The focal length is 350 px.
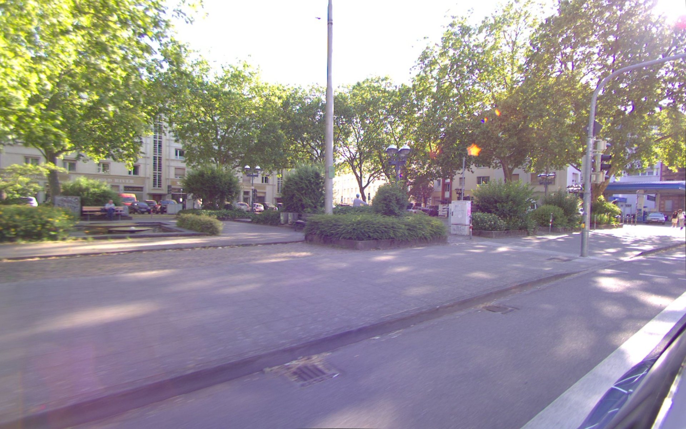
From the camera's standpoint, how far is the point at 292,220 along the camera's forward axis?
16.7 m

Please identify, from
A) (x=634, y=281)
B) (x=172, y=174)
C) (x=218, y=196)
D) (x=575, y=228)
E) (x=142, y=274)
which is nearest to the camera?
(x=142, y=274)

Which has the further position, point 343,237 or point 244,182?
point 244,182

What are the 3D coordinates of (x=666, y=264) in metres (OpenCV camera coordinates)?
(8.95, 1.42, 9.67)

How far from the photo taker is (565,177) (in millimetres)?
49653

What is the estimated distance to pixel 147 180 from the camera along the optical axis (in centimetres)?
5425

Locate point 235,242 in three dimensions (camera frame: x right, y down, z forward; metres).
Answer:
(-3.27, 0.97, 11.23)

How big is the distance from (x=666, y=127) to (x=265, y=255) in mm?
34799

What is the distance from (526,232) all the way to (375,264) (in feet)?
42.7

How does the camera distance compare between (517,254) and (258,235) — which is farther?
(258,235)

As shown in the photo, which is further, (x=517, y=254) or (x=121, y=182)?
(x=121, y=182)

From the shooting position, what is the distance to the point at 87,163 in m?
49.5

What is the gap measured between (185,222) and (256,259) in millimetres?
8284

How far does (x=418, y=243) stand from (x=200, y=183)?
1761cm

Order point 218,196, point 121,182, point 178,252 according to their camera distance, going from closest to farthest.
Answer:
point 178,252 → point 218,196 → point 121,182

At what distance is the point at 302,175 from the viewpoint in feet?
60.1

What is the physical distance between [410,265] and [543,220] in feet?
57.2

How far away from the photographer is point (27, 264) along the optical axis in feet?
22.1

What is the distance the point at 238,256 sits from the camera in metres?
8.36

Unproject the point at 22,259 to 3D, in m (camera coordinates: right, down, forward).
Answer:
(-7.02, 1.05, 7.89)

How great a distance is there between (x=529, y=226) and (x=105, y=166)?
59.8m

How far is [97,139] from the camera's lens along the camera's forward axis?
3169 cm

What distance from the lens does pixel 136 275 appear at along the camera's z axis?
614cm
